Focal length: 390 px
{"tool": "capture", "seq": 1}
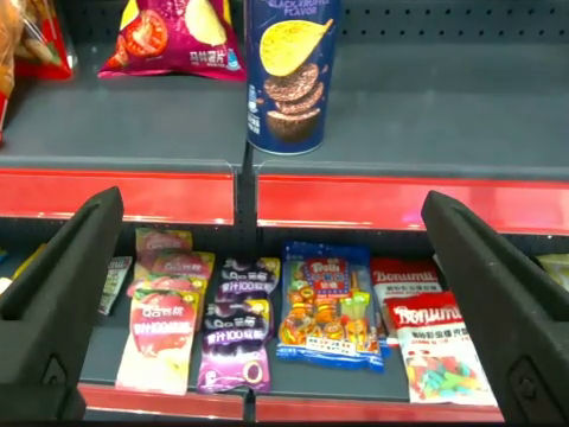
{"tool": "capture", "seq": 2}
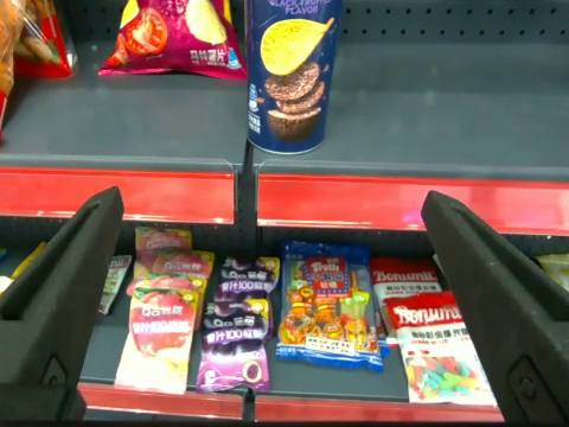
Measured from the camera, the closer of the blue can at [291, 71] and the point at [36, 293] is the point at [36, 293].
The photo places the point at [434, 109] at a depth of 37 cm.
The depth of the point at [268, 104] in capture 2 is 29 cm.
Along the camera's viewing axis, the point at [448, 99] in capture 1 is 39 cm out.
